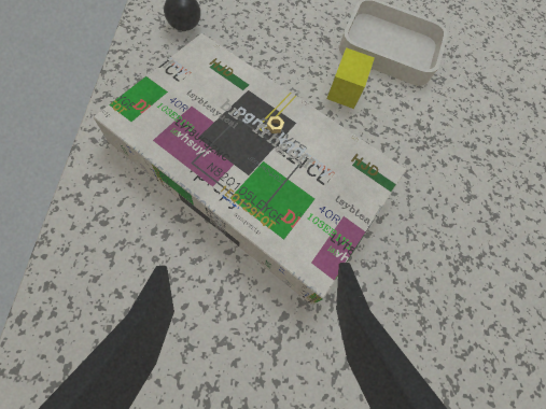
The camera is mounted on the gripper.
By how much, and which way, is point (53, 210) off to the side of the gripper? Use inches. Estimate: 7.0 inches to the left.
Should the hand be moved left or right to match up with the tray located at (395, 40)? Right, as far as I can tell.
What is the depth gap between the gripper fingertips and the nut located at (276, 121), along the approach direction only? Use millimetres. That'd be 191 millimetres.
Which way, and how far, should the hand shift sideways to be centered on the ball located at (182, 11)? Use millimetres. From here, 89 millimetres to the left.
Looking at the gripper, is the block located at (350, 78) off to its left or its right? Pretty sure it's right.
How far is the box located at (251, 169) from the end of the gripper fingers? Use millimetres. The box located at (251, 169) is 157 millimetres away.
